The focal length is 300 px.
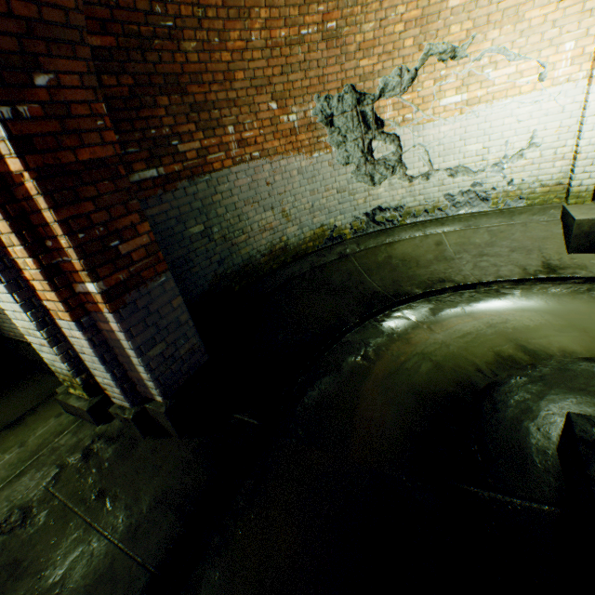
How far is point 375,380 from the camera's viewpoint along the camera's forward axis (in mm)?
3289

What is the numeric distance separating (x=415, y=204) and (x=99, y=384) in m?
5.37

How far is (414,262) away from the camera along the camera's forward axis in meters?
5.12

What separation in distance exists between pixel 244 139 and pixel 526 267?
176 inches

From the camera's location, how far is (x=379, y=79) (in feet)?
14.5

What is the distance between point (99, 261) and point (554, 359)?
414 centimetres

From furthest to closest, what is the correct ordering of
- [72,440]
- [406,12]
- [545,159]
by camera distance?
[545,159] > [406,12] > [72,440]

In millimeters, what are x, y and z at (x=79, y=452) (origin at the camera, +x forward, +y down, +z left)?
(2670, 1389, 1957)

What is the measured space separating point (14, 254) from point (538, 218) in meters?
6.76

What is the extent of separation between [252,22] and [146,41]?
1.32 meters

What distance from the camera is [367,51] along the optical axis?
13.8ft

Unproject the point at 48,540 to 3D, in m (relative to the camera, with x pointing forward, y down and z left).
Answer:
(2.22, 1.81, 1.85)

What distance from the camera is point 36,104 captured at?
187 cm

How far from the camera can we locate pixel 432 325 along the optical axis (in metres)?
3.90

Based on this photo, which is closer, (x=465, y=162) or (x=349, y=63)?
(x=349, y=63)

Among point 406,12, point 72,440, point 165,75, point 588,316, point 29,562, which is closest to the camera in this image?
point 29,562

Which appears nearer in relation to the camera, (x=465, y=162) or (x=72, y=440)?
(x=72, y=440)

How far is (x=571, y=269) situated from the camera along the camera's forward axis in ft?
13.5

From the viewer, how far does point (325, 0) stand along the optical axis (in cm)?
366

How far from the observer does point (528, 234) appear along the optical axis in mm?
4832

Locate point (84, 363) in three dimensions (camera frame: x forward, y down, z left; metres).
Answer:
(2.86, 0.63, 2.05)

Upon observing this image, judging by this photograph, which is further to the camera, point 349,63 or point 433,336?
point 349,63

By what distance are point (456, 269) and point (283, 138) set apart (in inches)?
132
